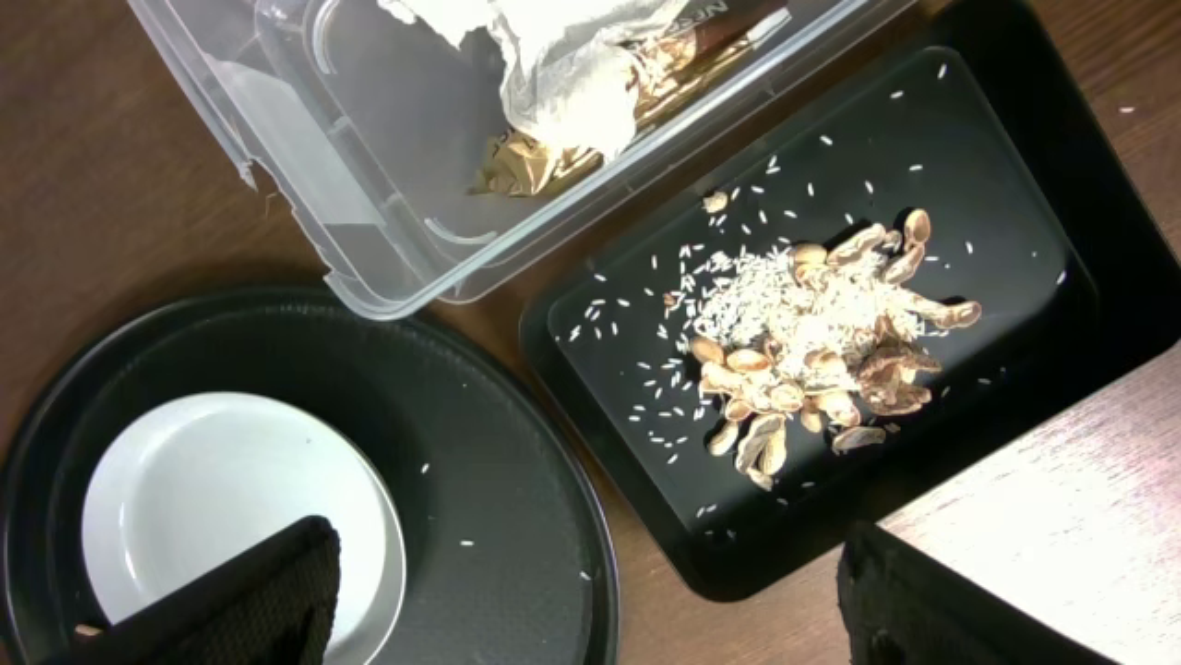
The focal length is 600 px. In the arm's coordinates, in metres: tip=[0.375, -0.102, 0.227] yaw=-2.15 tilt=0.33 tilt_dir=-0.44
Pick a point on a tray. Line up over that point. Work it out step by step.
Tray: at (1019, 183)
Spot straight below the gripper: (608, 350)
Offset right in the image ≈ 0.209 m
Offset up in the image ≈ 0.088 m
Image right, in the arm's axes = (cos(yaw), sin(yaw)) = (cos(-2.15), sin(-2.15)) = (-0.547, -0.837)
Image up, in the arm's axes = (-sin(yaw), cos(yaw)) = (0.837, -0.547)
Move = offset right × image right + offset up × image up = 0.209 × (-0.547, -0.837) + 0.088 × (0.837, -0.547) = (-0.041, -0.223) m
New position = tip + move = (0.375, -0.102) + (-0.041, -0.223) = (0.334, -0.325) m
Length of the move = √((-0.041)² + (-0.223)²) = 0.227 m
Already lined up (within 0.02 m)? 0.227 ≥ 0.02, so no
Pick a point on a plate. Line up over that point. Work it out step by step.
Plate: at (227, 464)
Spot straight below the gripper: (608, 350)
Offset right in the image ≈ -0.217 m
Offset up in the image ≈ -0.068 m
Image right, in the arm's axes = (cos(yaw), sin(yaw)) = (cos(-2.15), sin(-2.15)) = (-0.547, -0.837)
Image up, in the arm's axes = (-sin(yaw), cos(yaw)) = (0.837, -0.547)
Move = offset right × image right + offset up × image up = -0.217 × (-0.547, -0.837) + (-0.068) × (0.837, -0.547) = (0.062, 0.219) m
New position = tip + move = (0.375, -0.102) + (0.062, 0.219) = (0.437, 0.117) m
Length of the move = √(0.062² + 0.219²) = 0.228 m
Already lined up (within 0.02 m)? 0.228 ≥ 0.02, so no
